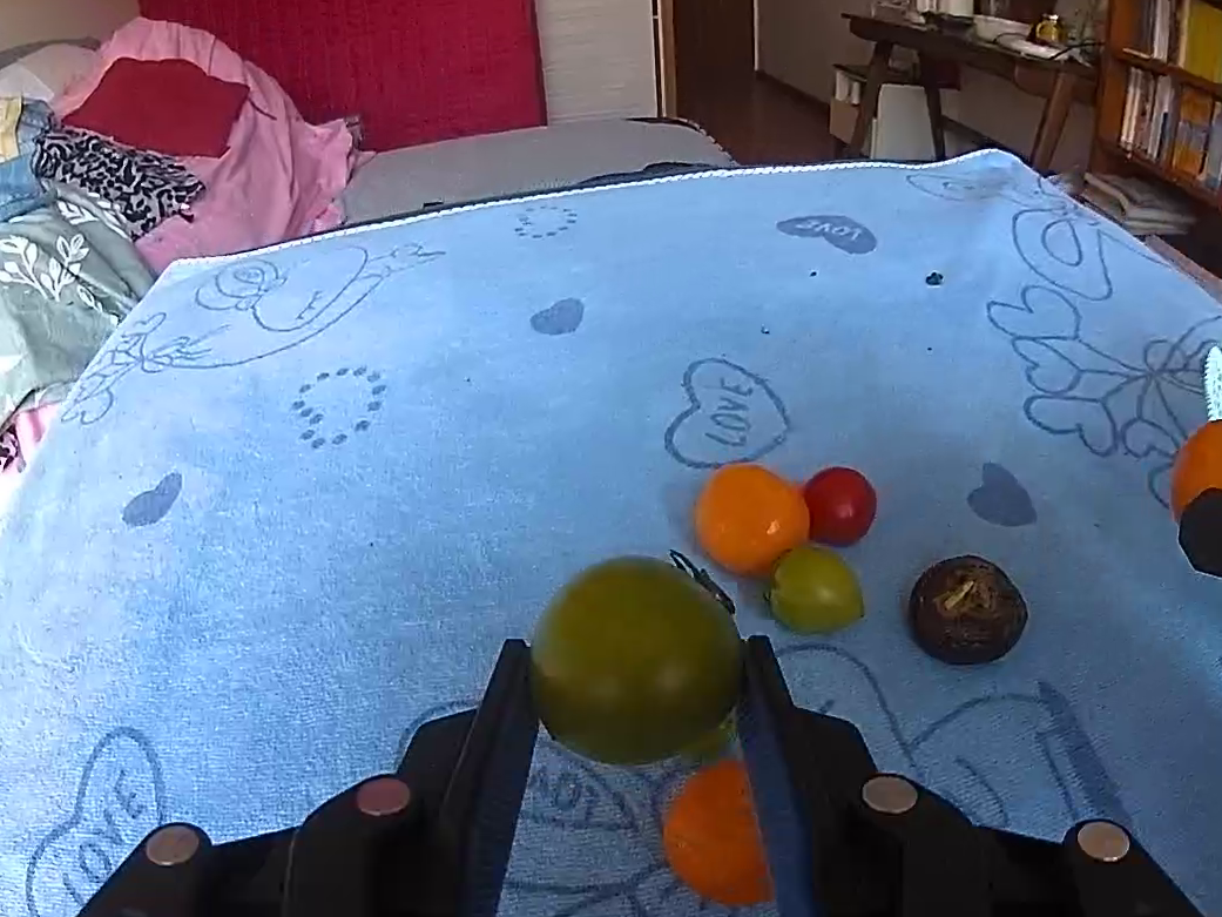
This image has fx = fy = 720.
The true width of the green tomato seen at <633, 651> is 0.032 m.
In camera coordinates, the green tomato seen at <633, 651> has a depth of 0.105 m.
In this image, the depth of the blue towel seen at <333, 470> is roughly 0.300 m.
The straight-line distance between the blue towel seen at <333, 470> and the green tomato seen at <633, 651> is 0.238 m.
